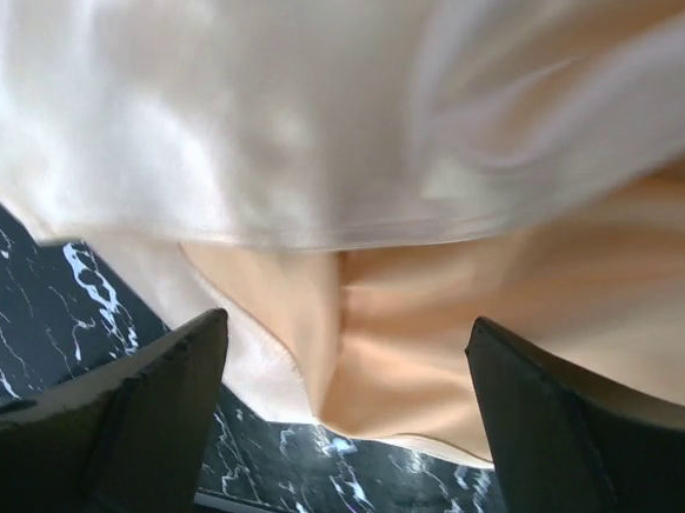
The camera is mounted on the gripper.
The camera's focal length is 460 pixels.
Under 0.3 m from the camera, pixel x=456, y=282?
yep
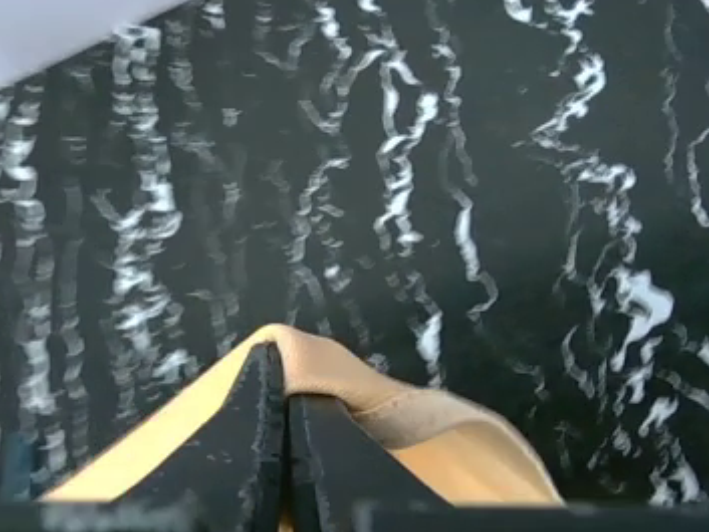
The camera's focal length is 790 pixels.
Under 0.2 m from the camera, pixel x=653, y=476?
nope
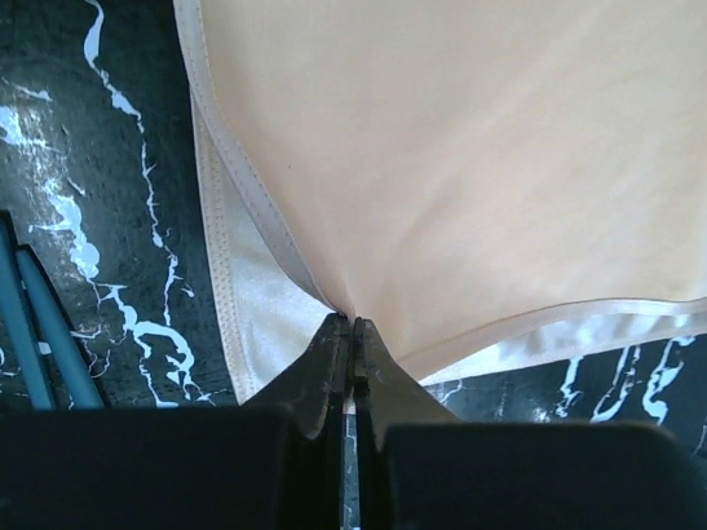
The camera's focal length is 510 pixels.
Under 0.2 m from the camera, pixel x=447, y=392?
nope
